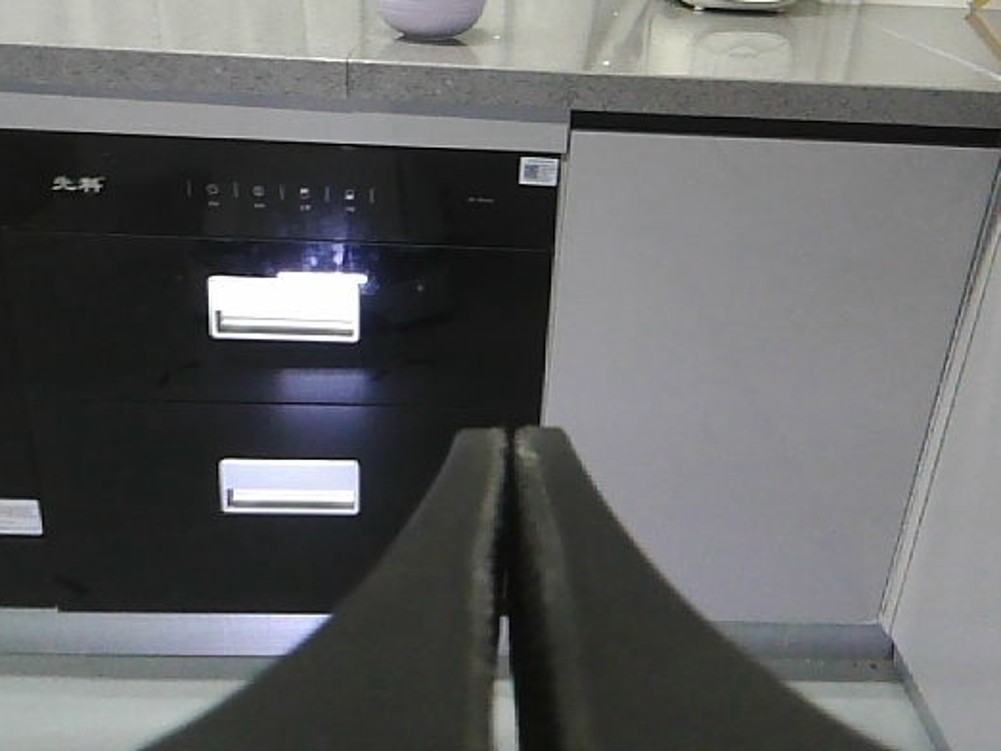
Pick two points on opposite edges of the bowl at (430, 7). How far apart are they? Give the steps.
True size ≈ 11.2 cm
Endpoints: (378, 7), (483, 7)
Size in the image = 483 − 378 = 105 px
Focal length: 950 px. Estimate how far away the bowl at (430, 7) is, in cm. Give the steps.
Distance from the camera = focal length × true size ÷ size in the image = 950 × 11.2 ÷ 105 = 101.3 cm
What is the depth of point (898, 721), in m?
1.23
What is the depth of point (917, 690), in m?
1.18
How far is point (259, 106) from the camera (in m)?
0.95
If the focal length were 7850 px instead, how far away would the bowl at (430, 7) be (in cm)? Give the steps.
Distance from the camera = focal length × true size ÷ size in the image = 7850 × 11.2 ÷ 105 = 837.3 cm
